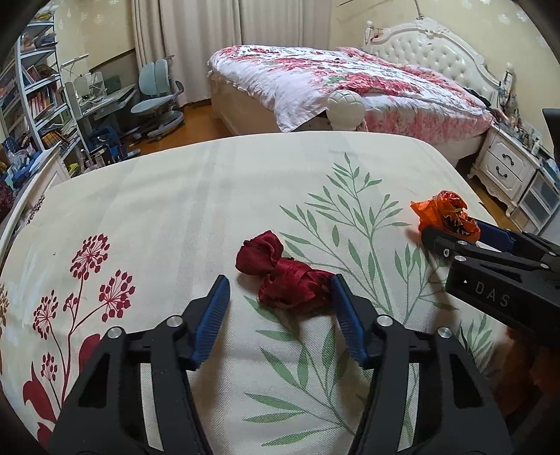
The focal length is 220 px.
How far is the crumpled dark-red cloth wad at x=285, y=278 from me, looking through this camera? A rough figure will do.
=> ~11cm
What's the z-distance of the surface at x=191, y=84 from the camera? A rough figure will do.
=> ~202cm
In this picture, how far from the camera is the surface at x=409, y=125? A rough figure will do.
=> ~58cm
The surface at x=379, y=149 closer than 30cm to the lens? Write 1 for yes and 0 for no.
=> 1
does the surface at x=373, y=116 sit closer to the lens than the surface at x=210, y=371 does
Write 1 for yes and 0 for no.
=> 0
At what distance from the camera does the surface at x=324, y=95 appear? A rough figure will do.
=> ~44cm
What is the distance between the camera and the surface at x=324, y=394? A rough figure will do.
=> ~8cm
